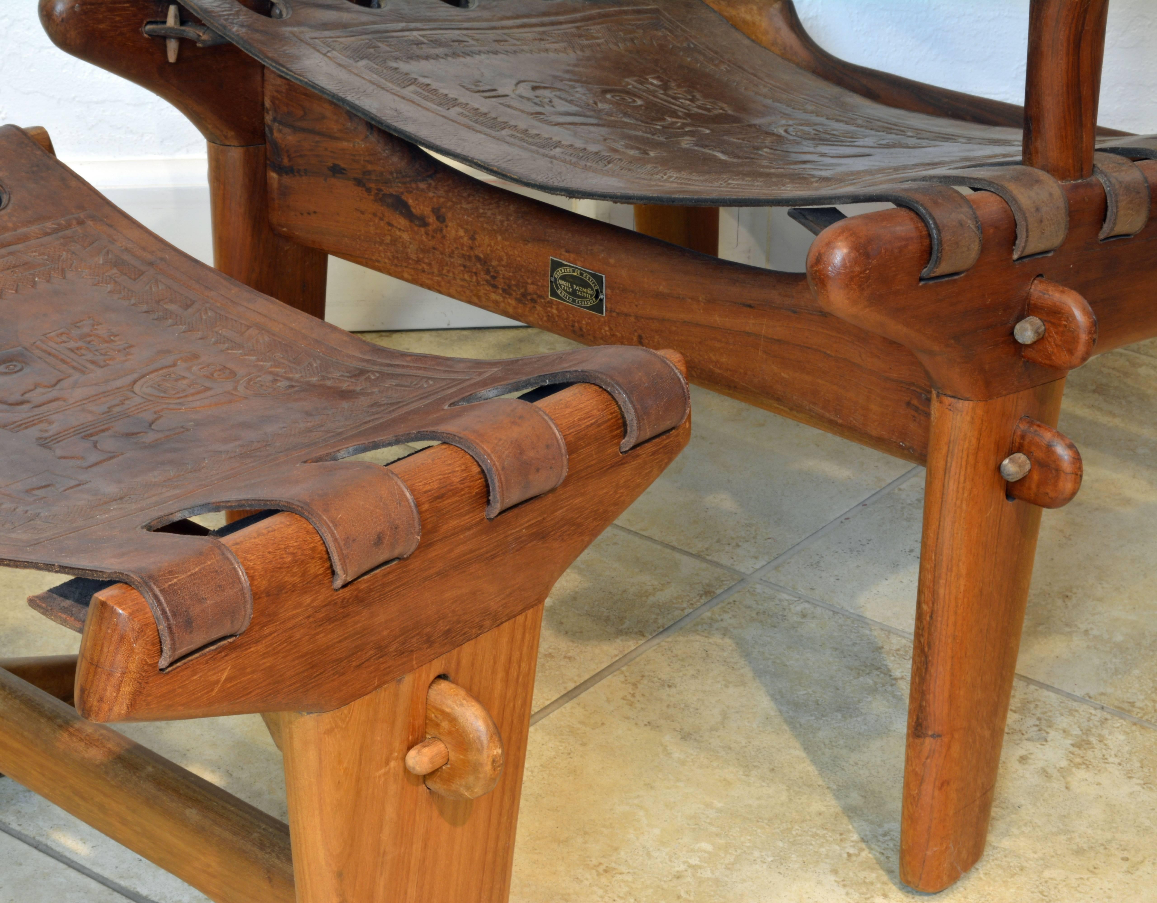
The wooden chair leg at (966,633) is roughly 5.7 centimeters across.
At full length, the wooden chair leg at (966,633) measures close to 28.0 centimeters.
